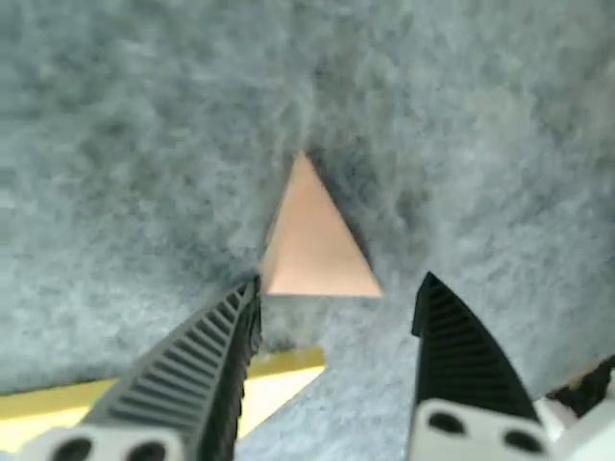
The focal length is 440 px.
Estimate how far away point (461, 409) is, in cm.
7.6
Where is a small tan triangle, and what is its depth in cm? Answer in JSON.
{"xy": [312, 254], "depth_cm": 12.7}
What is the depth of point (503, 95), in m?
0.123
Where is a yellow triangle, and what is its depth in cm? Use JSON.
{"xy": [279, 376], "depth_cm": 14.6}
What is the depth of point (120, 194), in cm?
11.0
